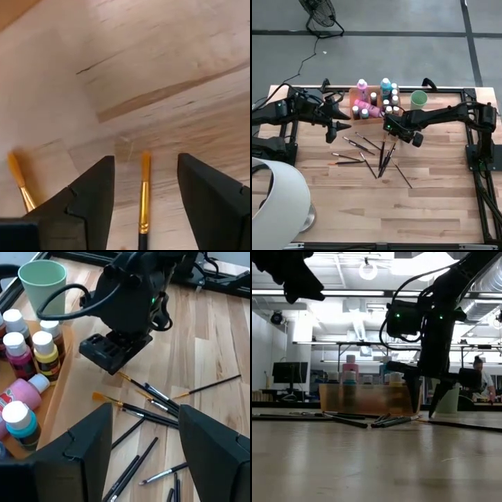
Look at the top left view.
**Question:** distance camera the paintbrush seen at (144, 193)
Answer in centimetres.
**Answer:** Approximately 9.7cm.

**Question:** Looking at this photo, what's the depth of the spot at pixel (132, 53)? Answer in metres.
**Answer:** Approximately 0.080m.

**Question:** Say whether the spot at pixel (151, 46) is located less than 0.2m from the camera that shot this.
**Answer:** Yep.

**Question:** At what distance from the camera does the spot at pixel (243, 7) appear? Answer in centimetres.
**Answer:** Approximately 7.1cm.

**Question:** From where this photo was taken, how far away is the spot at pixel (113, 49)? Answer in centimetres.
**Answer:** Approximately 8.1cm.

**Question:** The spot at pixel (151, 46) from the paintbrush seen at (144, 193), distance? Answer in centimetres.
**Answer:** Approximately 5.5cm.

